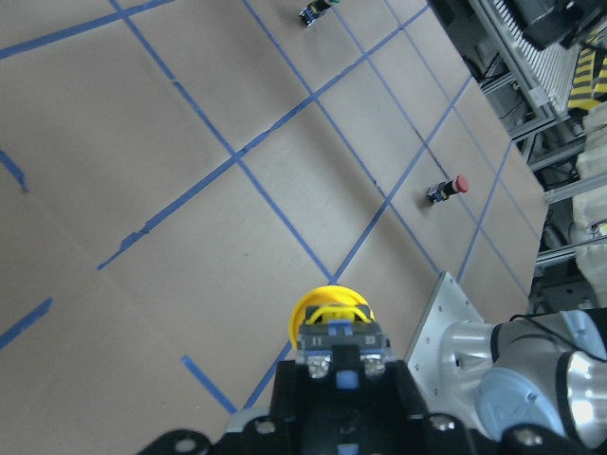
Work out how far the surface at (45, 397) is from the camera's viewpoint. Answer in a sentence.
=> In camera coordinates, the surface at (45, 397) has a depth of 40.2 cm.
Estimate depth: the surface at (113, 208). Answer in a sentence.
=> Relative to the camera, the surface at (113, 208) sits at a depth of 49.8 cm.
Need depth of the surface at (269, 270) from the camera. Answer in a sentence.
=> From the lens, the surface at (269, 270) is about 61.5 cm away.
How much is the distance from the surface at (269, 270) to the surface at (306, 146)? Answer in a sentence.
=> The straight-line distance between the surface at (269, 270) and the surface at (306, 146) is 24.4 cm.
